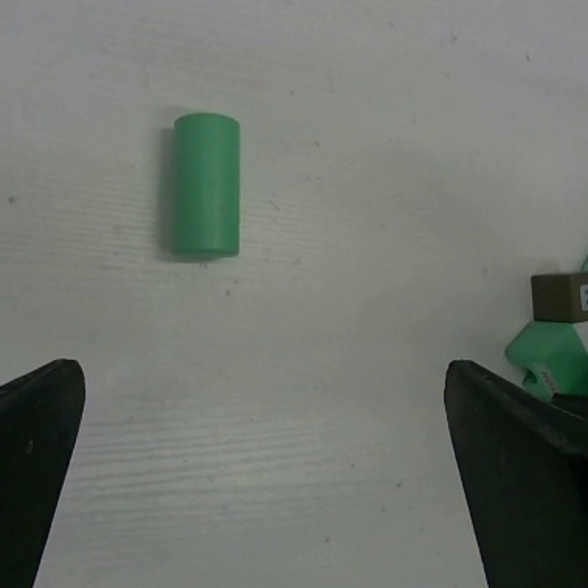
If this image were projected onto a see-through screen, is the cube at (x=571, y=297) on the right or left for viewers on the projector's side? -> Right.
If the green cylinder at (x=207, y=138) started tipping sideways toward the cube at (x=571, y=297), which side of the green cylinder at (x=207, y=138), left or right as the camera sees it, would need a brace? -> Right.
